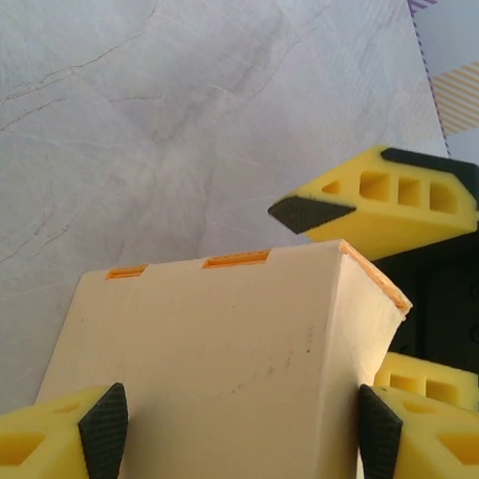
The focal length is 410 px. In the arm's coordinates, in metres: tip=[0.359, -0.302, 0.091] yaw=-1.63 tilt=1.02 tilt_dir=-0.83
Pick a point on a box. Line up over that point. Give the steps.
Box: pixel (221, 356)
Going straight down, the gripper lands at: (239, 408)
Gap right in the image: about -0.009 m
Gap up in the image: about 0.012 m
Image right, in the arm's axes = (cos(yaw), sin(yaw)) = (cos(-1.63), sin(-1.63)) = (-0.059, -0.998)
Image up, in the arm's axes = (-sin(yaw), cos(yaw)) = (0.998, -0.059)
Move = gap right * image right + gap up * image up = -0.009 * (-0.059, -0.998) + 0.012 * (0.998, -0.059) = (0.013, 0.008) m
Target = tip + move = (0.359, -0.302) + (0.013, 0.008) = (0.372, -0.294) m
Length of the move = sqrt(0.013^2 + 0.008^2) = 0.015 m
Lined up to begin with (within 0.02 m)? 0.015 < 0.02, so yes
